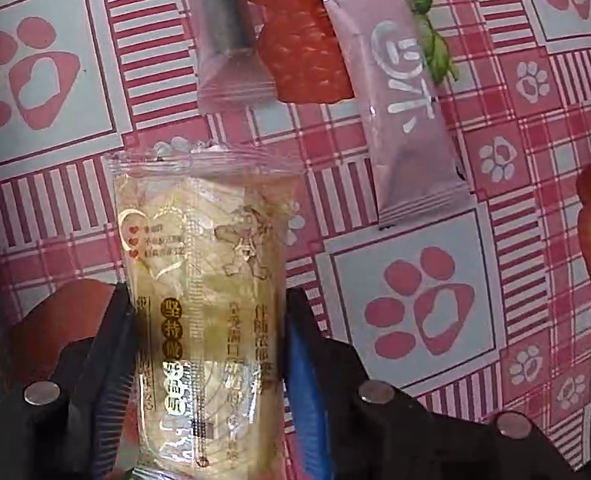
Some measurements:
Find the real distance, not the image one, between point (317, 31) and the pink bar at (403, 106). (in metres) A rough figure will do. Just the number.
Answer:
0.04
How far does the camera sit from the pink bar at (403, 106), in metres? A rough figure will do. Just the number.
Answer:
0.15
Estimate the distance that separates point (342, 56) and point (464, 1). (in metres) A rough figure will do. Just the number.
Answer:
0.06
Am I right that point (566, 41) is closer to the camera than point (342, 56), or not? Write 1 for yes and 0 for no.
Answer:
0
